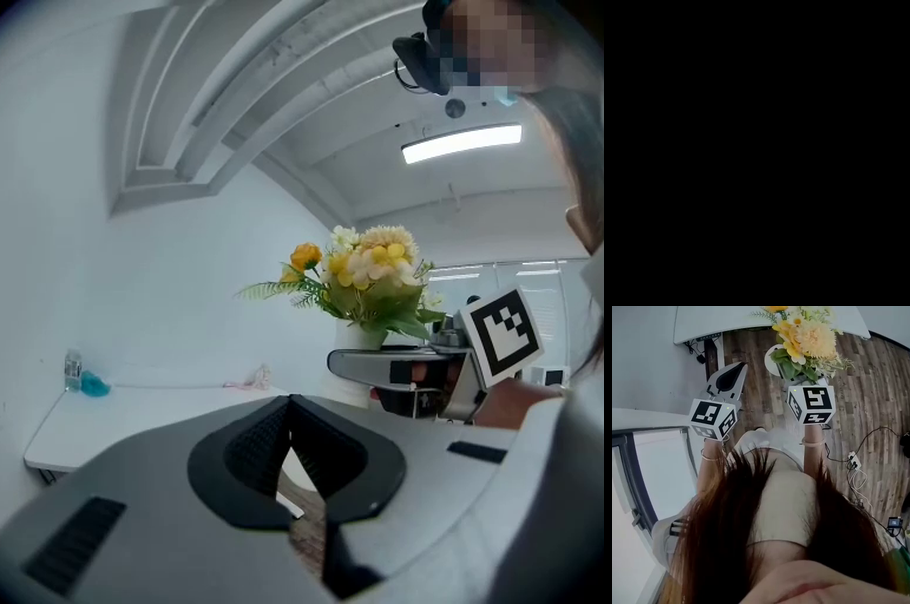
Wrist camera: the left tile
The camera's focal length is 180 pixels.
pixel (171,326) depth (from camera): 31.9 inches
sensor-to-flowers @ (371,272) distance: 6.7 inches
pixel (253,411) distance from lens: 3.2 inches
distant one of pixel (341,430), pixel (337,305): pixel (337,305)
pixel (130,361)/pixel (358,282) farther from lens: pixel (130,361)
pixel (407,269) distance from lens: 6.5 inches
estimated 3D distance, the flowers @ (371,272) to pixel (358,282): 0.6 inches
